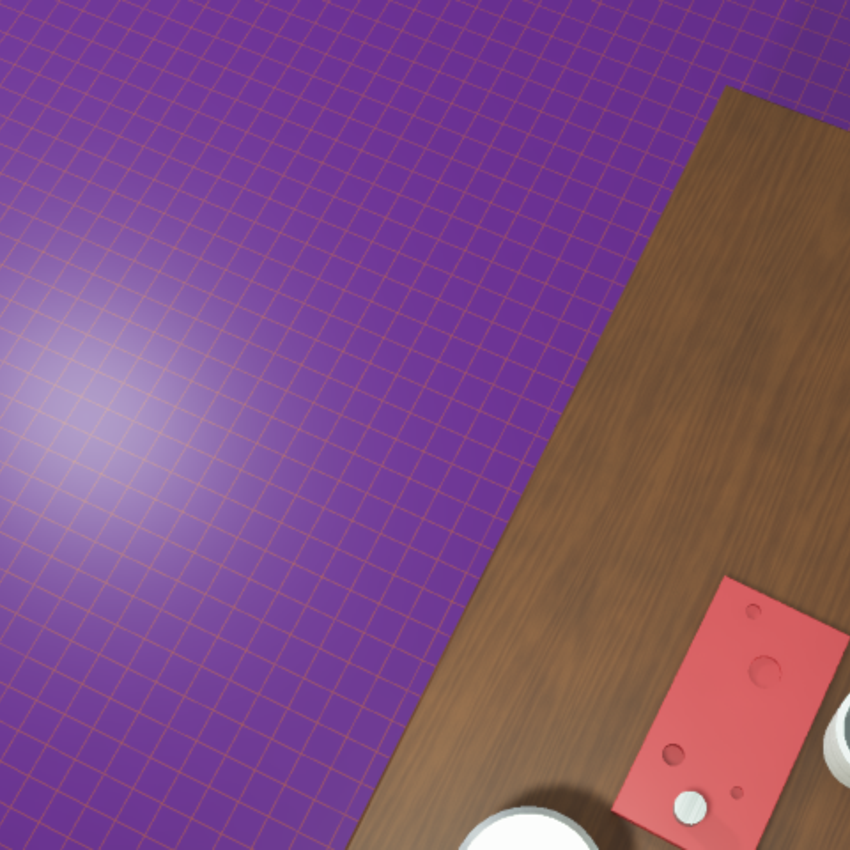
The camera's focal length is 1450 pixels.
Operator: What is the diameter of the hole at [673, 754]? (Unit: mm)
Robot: 12
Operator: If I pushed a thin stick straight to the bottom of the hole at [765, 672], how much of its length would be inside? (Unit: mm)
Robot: 3
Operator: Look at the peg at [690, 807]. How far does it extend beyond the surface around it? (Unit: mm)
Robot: 15
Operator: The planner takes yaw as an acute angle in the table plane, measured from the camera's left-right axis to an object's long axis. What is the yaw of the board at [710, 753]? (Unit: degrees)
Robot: 61
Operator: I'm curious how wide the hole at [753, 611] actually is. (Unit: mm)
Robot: 9
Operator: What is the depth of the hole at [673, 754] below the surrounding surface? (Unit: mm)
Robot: 8
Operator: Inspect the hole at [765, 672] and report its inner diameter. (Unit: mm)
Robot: 18
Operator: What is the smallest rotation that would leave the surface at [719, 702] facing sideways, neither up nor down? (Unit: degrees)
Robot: 90
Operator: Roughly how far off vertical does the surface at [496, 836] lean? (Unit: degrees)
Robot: 89
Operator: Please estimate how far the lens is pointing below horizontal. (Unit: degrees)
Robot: 68
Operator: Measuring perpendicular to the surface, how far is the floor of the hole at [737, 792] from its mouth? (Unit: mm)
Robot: 4
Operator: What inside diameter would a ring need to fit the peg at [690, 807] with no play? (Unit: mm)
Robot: 17
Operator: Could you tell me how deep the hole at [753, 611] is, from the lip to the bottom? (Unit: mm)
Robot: 4
